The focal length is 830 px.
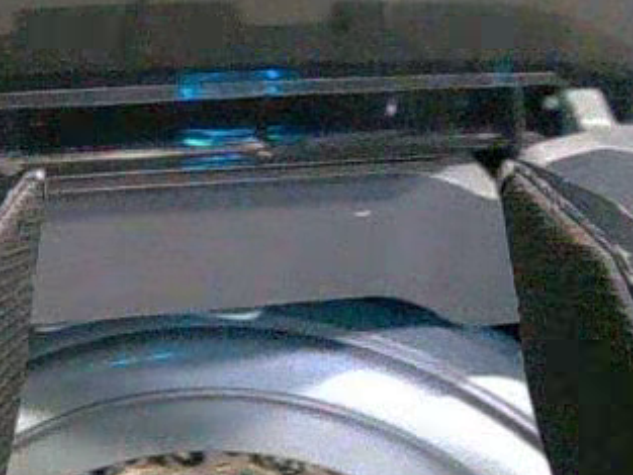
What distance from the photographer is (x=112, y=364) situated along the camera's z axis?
40.9cm

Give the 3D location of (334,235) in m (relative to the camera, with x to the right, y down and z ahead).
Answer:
(0.006, -0.001, 0.345)

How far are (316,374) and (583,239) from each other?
0.358 m

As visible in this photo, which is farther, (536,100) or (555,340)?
(536,100)

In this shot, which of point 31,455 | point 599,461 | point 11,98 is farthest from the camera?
point 31,455

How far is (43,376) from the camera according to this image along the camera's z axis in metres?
0.398

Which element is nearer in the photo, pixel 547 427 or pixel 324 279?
pixel 547 427

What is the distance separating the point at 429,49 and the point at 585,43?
0.063 metres

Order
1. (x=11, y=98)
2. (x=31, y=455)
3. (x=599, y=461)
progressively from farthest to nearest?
(x=31, y=455), (x=11, y=98), (x=599, y=461)

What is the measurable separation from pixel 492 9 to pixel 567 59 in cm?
4.1

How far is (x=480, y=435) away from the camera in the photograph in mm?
427

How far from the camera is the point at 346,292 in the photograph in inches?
14.51

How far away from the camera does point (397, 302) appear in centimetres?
41.2

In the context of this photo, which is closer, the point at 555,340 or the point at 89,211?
the point at 555,340

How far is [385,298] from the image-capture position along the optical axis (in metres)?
0.413

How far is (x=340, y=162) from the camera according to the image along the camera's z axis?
1.081ft

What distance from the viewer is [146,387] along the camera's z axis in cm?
42.5

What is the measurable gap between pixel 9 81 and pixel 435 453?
0.285 meters

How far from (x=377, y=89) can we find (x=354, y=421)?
0.202m

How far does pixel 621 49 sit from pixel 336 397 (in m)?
0.219

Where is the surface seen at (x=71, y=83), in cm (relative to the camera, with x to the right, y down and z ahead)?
(-9.4, -5.9, 30.3)

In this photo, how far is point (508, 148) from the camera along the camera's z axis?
13.57 inches

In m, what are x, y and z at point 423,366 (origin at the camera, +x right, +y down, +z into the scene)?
(0.052, 0.064, 0.429)
